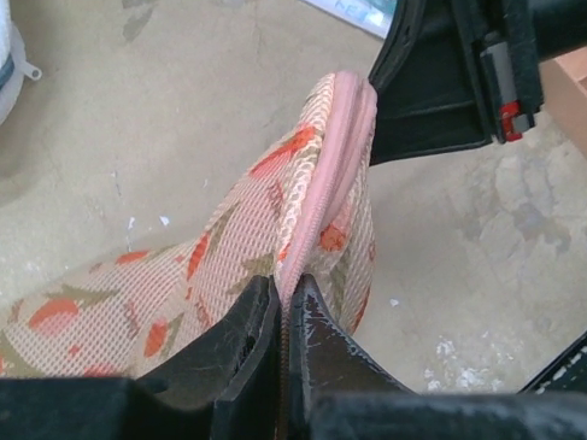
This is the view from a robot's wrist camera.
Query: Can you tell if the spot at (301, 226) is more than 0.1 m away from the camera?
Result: yes
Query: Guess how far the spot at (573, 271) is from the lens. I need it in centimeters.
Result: approximately 37.2 cm
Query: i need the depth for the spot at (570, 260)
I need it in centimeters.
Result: approximately 37.4 cm
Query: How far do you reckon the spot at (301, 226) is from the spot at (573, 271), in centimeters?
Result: approximately 30.1 cm
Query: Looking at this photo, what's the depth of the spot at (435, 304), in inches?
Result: approximately 14.0 in
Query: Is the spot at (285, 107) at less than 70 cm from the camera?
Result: yes
